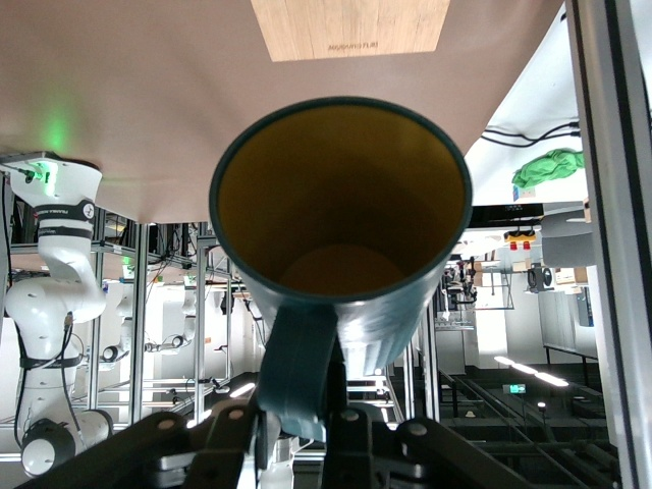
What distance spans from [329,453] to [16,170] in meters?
1.15

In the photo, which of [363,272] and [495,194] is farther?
[495,194]

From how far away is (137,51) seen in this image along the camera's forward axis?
0.56 m

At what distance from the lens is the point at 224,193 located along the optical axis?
137 mm

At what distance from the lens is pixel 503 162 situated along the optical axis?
1071 millimetres

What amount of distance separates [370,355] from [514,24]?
562 millimetres

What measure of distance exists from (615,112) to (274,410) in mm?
411

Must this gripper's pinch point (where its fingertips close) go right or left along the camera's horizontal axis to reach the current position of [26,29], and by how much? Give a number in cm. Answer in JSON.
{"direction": "left", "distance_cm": 38.6}

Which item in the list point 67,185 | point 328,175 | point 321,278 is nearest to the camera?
point 328,175

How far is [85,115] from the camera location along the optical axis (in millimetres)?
743

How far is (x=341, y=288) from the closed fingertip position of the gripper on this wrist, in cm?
5.4

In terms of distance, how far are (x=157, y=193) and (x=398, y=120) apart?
1.25 metres

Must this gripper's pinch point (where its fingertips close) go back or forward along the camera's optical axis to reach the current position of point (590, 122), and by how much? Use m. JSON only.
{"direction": "forward", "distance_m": 0.213}

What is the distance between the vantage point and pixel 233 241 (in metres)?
0.14

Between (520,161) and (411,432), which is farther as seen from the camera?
(520,161)

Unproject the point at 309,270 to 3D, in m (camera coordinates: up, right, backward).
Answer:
(-0.011, -0.010, -0.200)

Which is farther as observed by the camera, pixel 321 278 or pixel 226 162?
pixel 321 278

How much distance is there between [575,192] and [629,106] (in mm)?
1170

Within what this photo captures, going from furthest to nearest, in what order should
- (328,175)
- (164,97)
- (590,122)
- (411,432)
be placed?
(164,97) → (590,122) → (328,175) → (411,432)

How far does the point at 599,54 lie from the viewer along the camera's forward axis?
1.214ft

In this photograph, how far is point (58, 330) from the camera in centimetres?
87.3

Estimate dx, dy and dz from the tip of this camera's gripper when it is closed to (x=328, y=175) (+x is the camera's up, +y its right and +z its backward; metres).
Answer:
(0.093, 0.010, -0.002)

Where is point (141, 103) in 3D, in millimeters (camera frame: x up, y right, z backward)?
(262, -339, -706)

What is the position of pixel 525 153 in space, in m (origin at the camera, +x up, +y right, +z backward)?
(0.246, 0.505, -1.011)

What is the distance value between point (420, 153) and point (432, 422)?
8.8 cm

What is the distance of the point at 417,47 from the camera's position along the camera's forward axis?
21.99 inches

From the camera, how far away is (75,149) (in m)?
0.90
